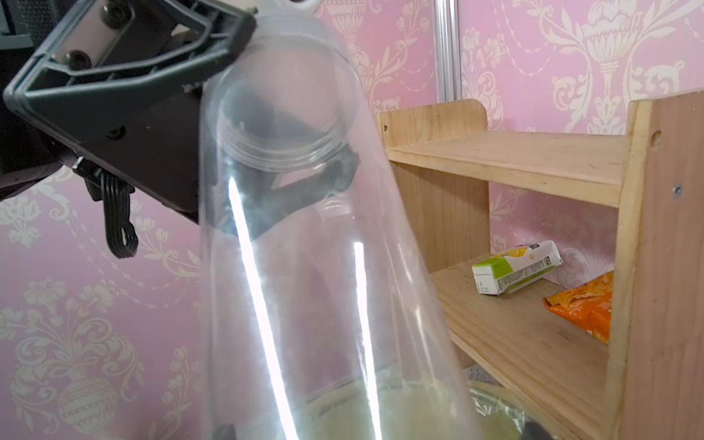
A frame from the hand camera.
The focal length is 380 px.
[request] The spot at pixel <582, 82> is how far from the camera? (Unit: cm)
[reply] 53.7
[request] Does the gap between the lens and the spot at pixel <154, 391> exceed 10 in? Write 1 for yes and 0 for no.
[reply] 1
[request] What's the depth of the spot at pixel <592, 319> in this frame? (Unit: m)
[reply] 0.416
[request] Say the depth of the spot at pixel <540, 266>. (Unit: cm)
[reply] 56.4
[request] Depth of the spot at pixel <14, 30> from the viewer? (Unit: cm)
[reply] 21.1
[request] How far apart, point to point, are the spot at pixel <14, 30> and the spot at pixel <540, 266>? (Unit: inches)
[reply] 24.0
